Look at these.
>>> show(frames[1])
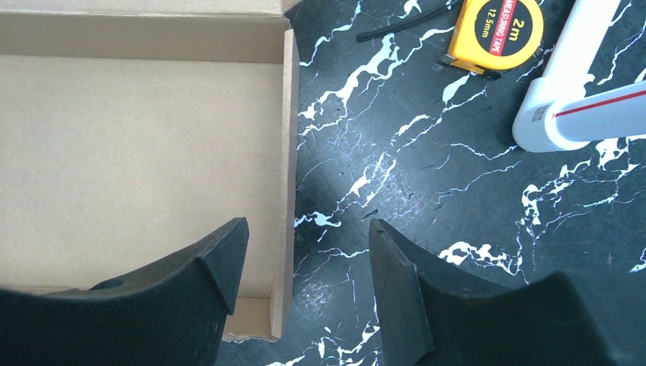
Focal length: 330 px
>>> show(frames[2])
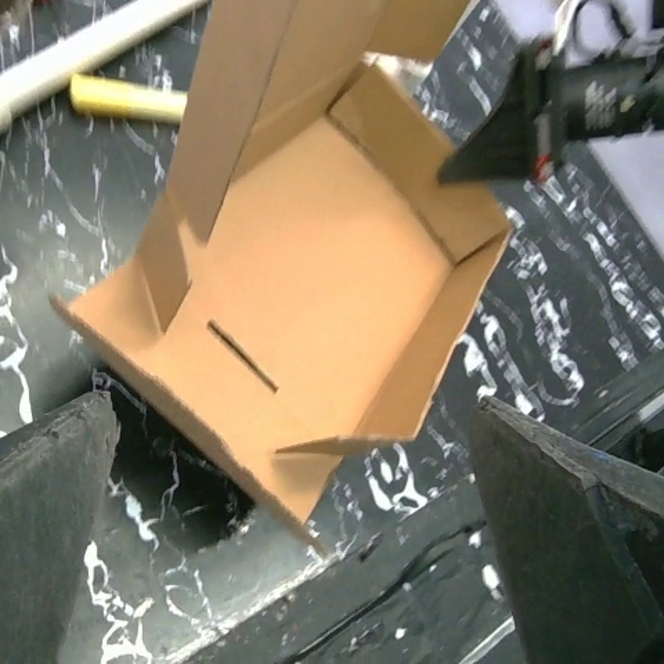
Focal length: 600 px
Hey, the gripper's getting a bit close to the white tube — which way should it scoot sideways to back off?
right
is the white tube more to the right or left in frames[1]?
right
